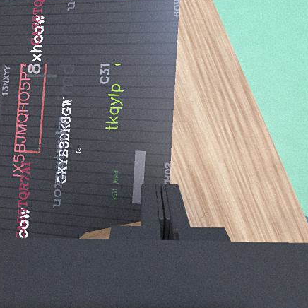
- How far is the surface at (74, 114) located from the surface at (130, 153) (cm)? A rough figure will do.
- 6 centimeters
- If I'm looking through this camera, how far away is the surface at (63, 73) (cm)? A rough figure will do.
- 19 centimeters
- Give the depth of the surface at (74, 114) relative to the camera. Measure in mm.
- 188 millimeters
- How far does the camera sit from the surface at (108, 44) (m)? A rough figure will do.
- 0.19 meters
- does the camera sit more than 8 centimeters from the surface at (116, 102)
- Yes
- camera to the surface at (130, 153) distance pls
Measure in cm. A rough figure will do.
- 18 centimeters
